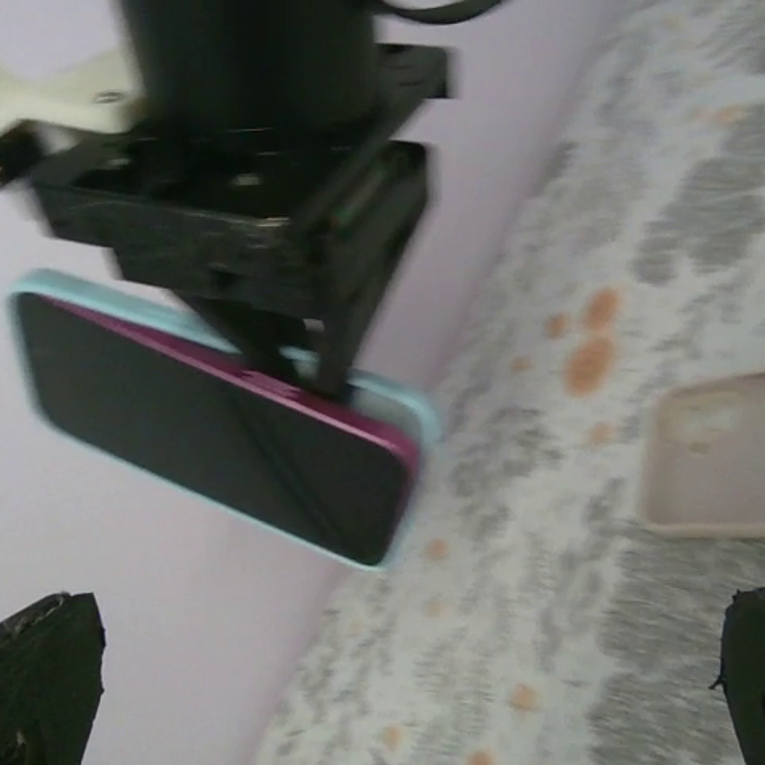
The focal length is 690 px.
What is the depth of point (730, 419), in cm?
31.8
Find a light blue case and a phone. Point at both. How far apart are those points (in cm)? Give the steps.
Light blue case: at (386, 399), depth ~ 21.0 cm
Phone: at (142, 386), depth ~ 23.1 cm
Offset across the image ~ 8.2 cm
Depth offset = 23.1 - 21.0 = 2.1 cm
Distance = sqrt(offset across the image**2 + depth offset**2) = sqrt(8.2**2 + 2.1**2) = 8.5 cm
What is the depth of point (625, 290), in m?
0.42
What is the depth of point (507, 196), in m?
0.58
